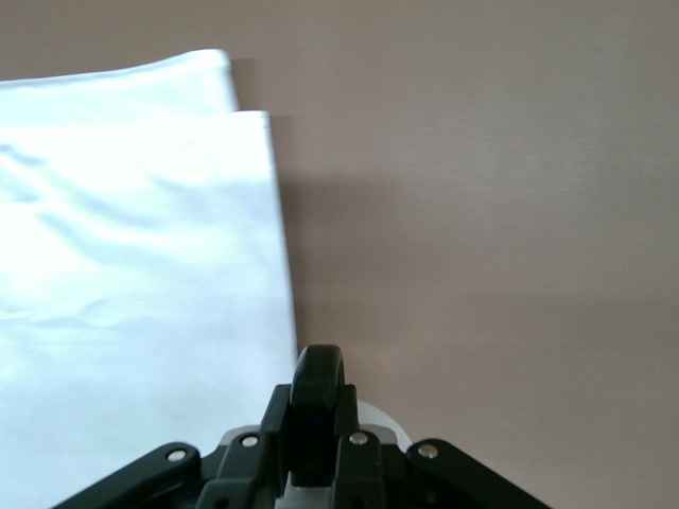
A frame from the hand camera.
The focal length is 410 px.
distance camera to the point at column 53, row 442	0.328 metres.
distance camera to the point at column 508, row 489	0.094 metres.
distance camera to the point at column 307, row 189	0.281 metres.
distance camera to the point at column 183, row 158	0.278 metres.
